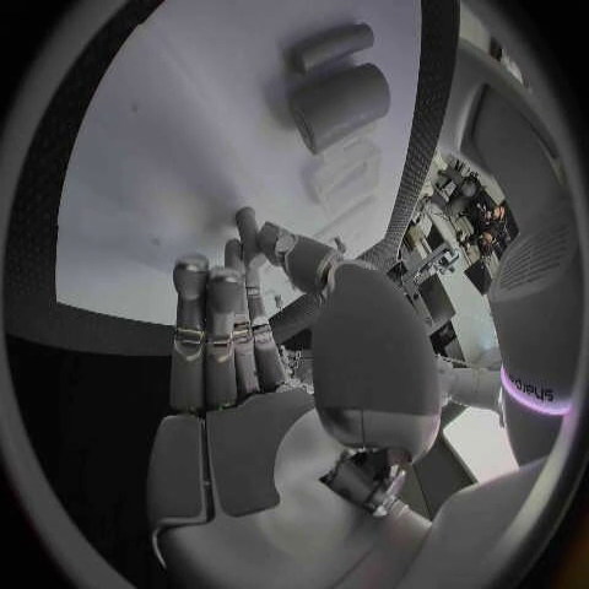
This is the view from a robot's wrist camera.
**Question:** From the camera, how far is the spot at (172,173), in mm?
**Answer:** Looks like 81 millimeters.

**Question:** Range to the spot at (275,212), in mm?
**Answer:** I'd estimate 156 millimeters.

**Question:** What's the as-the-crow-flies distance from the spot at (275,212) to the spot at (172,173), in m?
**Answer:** They're about 0.098 meters apart.

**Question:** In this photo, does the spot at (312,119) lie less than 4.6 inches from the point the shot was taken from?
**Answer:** Yes

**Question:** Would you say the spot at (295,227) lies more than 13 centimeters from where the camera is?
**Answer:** Yes

